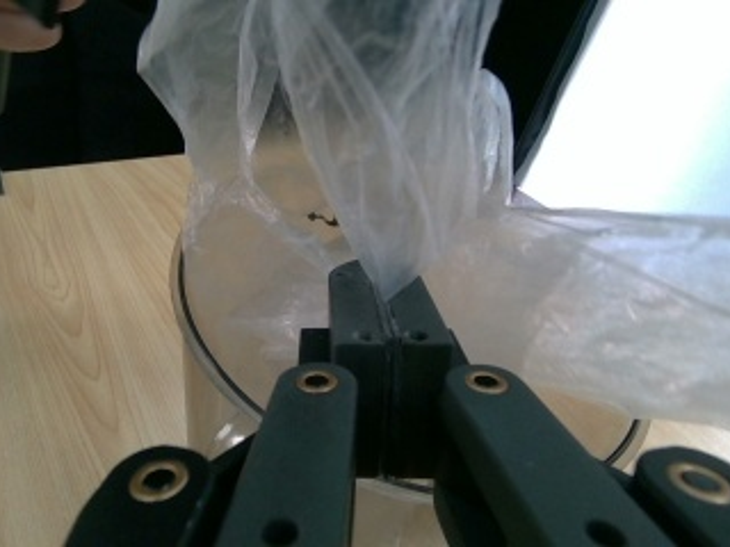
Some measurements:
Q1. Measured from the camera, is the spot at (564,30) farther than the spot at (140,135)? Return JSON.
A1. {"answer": true}

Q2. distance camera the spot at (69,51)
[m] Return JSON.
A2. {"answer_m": 0.988}

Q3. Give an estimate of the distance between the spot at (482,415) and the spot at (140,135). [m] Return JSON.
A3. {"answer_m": 1.315}

